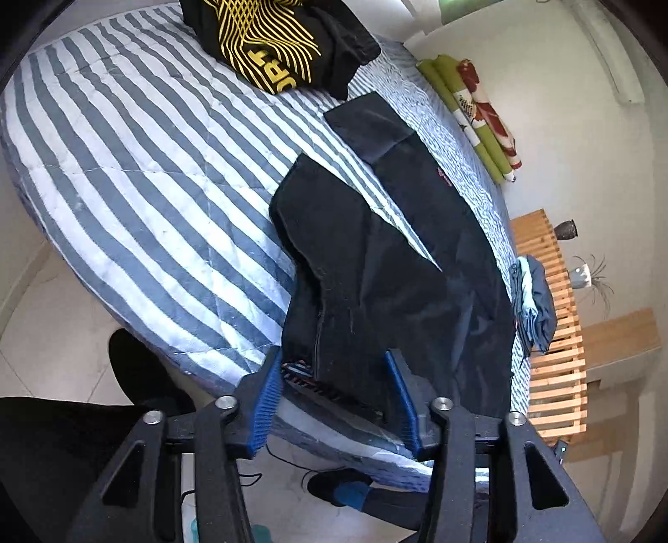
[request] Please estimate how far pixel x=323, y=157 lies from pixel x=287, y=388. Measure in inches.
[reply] 8.6 in
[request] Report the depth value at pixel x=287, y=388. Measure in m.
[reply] 0.153 m
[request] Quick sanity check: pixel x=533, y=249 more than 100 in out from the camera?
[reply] no
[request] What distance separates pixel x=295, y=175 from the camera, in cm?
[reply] 21.6 cm
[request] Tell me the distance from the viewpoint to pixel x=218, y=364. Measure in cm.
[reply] 13.0 cm
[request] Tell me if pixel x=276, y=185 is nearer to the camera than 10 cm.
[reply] no
